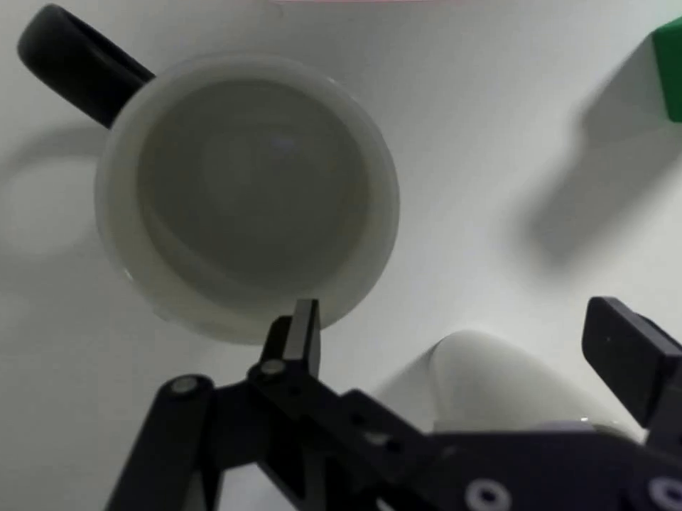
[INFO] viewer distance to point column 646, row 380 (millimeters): 126
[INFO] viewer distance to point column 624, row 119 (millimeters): 250
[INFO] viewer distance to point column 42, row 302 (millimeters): 233
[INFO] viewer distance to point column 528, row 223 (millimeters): 259
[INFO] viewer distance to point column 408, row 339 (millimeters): 268
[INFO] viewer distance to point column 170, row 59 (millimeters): 212
